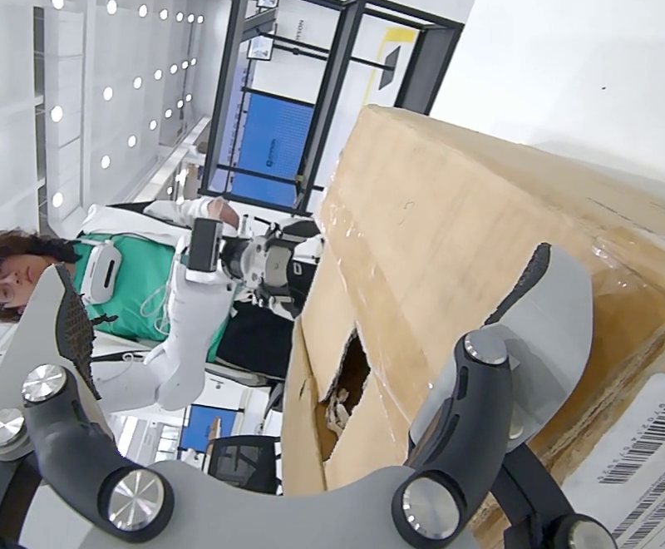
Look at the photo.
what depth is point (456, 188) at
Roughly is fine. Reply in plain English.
It's about 17 centimetres away.
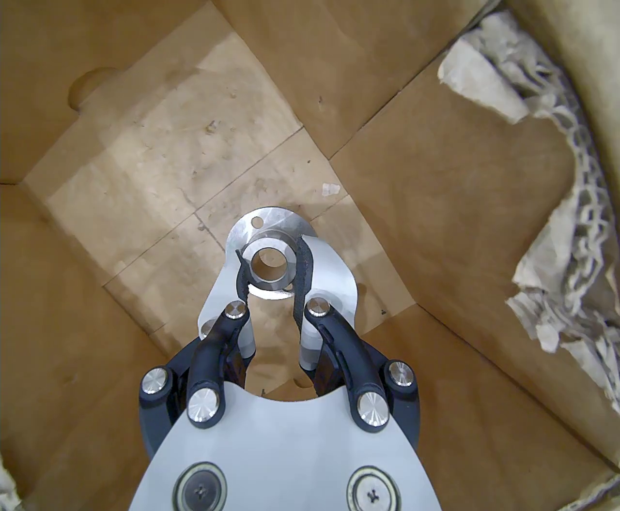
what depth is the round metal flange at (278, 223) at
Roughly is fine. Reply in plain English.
It's about 13 centimetres away.
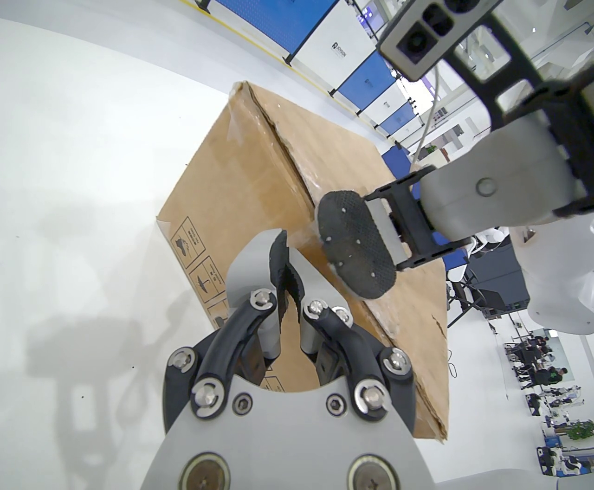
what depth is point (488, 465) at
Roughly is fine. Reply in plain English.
It's about 249 centimetres away.
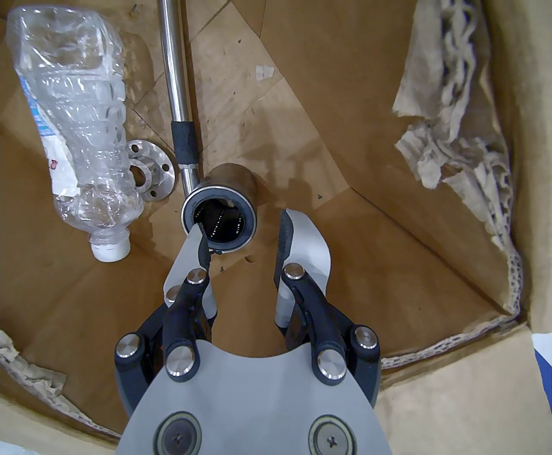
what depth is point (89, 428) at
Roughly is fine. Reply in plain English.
It's about 12 centimetres away.
